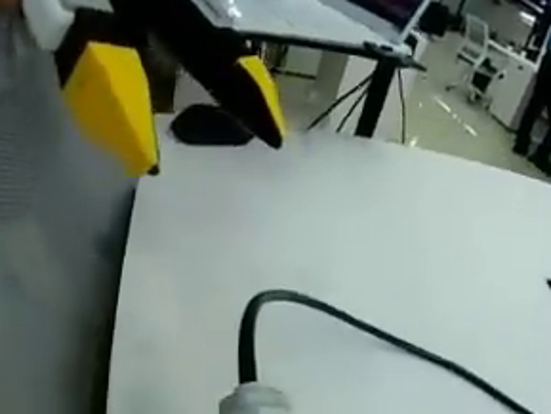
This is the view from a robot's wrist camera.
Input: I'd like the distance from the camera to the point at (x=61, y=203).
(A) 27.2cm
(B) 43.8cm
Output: A
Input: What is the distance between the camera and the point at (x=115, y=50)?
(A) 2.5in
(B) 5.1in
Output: B
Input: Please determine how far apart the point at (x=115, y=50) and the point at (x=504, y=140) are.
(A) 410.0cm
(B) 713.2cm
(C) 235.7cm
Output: A
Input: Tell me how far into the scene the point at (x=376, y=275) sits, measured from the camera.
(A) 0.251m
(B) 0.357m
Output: B
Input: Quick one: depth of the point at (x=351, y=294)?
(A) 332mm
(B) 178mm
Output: A
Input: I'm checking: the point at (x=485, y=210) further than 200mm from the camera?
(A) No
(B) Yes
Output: B
